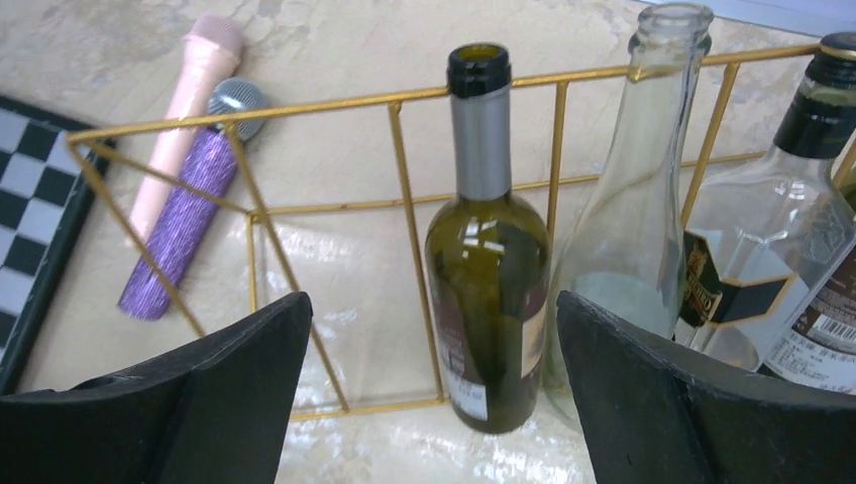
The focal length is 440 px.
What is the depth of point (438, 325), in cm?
28.5
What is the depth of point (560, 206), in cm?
41.6
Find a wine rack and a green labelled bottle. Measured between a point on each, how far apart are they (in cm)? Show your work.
Wine rack: pixel (84, 138), depth ≈ 22.2 cm
Green labelled bottle: pixel (489, 239), depth ≈ 23.4 cm
Offset across the image ≈ 21.5 cm
Depth offset = 23.4 - 22.2 = 1.2 cm
Straight-line distance = √(offset across the image² + depth offset²) = √(21.5² + 1.2²) = 21.5 cm
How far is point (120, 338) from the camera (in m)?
0.42
